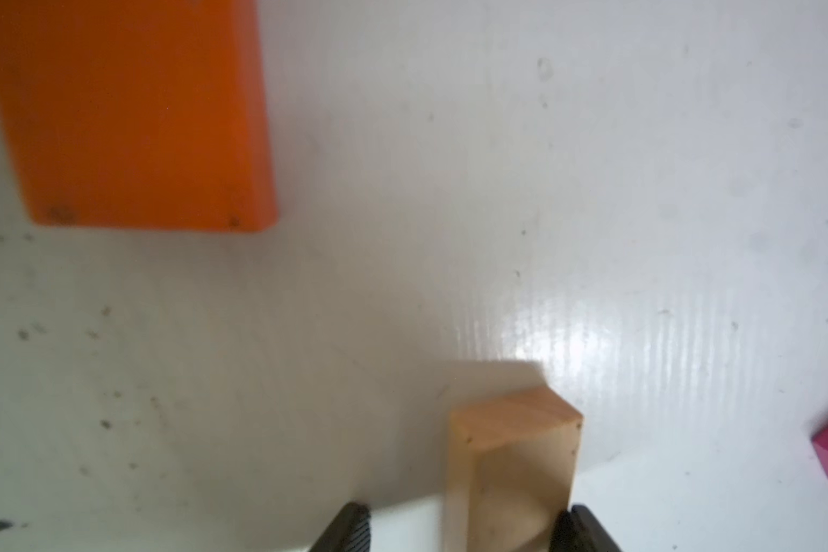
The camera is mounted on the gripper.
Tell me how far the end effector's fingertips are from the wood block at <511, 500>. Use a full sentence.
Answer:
The separation between the fingertips and the wood block at <511, 500> measures 2 centimeters.
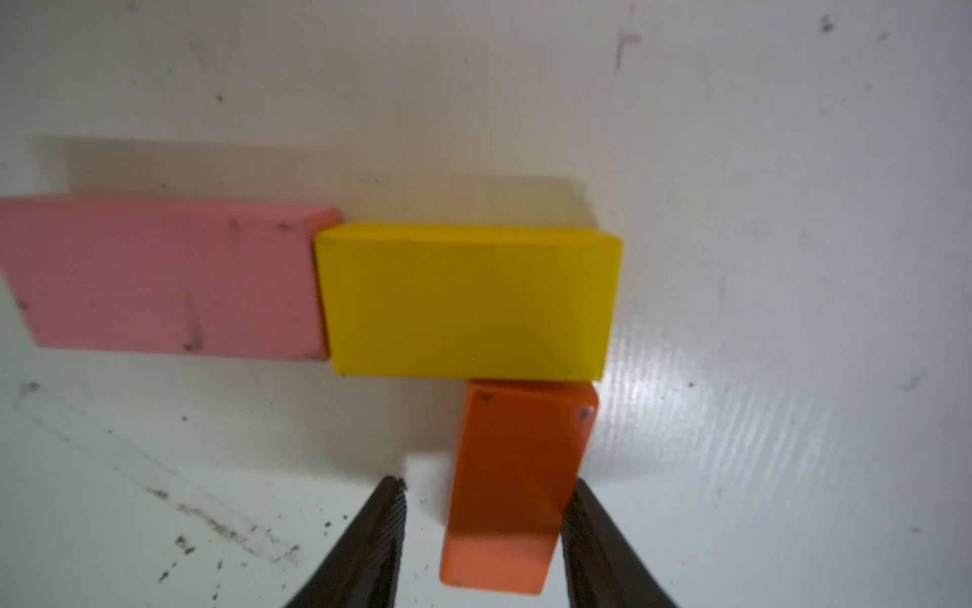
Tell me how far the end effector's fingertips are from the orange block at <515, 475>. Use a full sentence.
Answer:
The separation between the fingertips and the orange block at <515, 475> measures 2 centimeters.
